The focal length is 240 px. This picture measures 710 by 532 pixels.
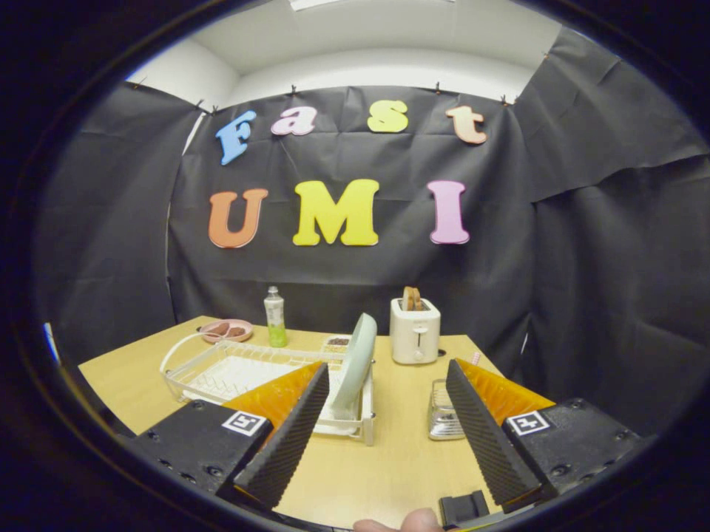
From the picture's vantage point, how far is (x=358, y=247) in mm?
926

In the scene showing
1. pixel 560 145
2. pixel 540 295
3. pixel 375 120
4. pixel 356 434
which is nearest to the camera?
pixel 356 434

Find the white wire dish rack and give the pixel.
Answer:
[237, 369]

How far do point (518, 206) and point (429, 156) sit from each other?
477mm

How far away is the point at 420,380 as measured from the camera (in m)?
0.469

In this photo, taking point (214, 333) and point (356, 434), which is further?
point (214, 333)

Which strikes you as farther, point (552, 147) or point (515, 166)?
point (515, 166)

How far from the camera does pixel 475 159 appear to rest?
0.858m

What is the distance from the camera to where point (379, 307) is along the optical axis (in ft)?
3.028

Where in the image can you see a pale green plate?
(357, 362)

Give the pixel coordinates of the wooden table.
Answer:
(384, 458)

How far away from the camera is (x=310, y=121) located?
898 millimetres

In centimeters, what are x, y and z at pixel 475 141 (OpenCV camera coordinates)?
(52.5, -67.2, 84.6)

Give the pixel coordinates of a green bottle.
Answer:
[274,318]

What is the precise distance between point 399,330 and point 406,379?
14.6 cm

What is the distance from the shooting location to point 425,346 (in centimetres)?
56.0

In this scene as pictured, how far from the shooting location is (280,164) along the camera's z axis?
3.040 ft

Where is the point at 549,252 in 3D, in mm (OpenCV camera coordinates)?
(778, -72, 729)

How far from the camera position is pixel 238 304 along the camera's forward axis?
0.964m

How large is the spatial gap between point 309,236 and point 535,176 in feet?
3.459

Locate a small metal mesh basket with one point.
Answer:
[442, 411]

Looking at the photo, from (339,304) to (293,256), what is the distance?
0.927 ft

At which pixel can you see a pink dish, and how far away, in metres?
[226, 329], 0.757 metres
